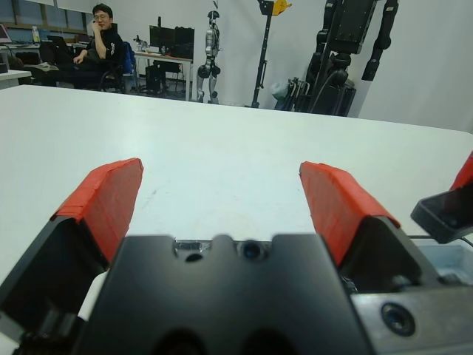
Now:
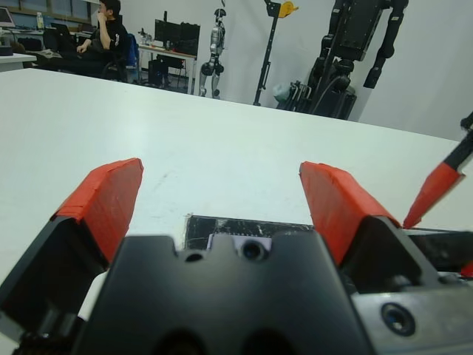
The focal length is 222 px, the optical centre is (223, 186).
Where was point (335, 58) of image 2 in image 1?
[331, 53]
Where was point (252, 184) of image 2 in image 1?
[249, 192]
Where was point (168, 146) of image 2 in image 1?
[164, 157]
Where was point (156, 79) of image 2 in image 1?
[154, 85]
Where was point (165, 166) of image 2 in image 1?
[160, 179]
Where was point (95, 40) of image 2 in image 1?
[91, 50]
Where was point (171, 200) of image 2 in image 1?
[167, 215]
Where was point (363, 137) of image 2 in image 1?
[363, 134]
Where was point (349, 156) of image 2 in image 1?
[349, 155]
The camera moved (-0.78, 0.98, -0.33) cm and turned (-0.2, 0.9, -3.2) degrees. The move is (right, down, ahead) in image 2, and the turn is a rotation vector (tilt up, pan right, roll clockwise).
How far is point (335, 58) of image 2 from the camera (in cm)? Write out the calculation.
In image 1: (331, 53)
Lens distortion: small
Without the rotation = (331, 53) rotated by (0.2, -0.9, 3.2) degrees = (334, 59)
Parallax in x = 334 - 335 = -1 px, too small to triangulate
Estimated depth: about 158.3 cm
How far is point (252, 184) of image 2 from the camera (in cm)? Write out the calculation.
In image 1: (249, 192)
Lens distortion: small
Without the rotation = (249, 192) rotated by (0.2, -0.9, 3.2) degrees = (245, 193)
Parallax in y = 193 - 184 = 9 px, too small to triangulate
Estimated depth: about 24.9 cm
